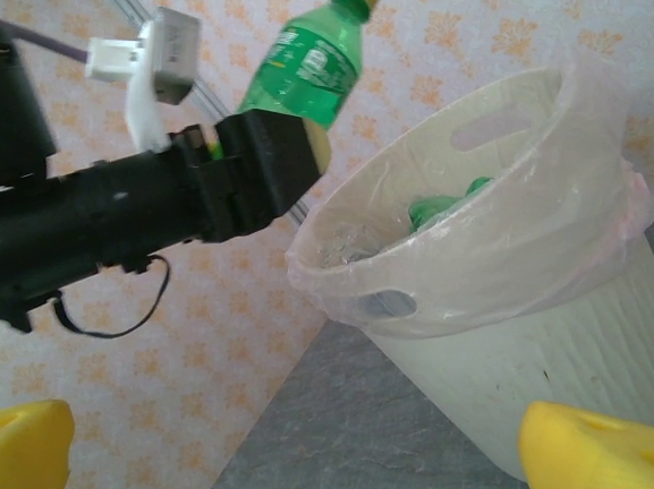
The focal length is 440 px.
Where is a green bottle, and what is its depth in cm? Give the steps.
Location: (309, 71)
Edge pixels: (280, 34), (357, 78)
Span in the image = √((357 − 280)² + (78 − 34)²) = 89 px
True span ≈ 5.7 cm
Depth = focal length × true span ÷ span in the image = 440 × 5.7 ÷ 89 = 28.2 cm
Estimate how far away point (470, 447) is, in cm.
48.5
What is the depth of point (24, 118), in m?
0.198
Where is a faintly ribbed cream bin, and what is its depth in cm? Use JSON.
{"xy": [582, 354], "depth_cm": 30.3}
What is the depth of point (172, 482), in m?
0.800
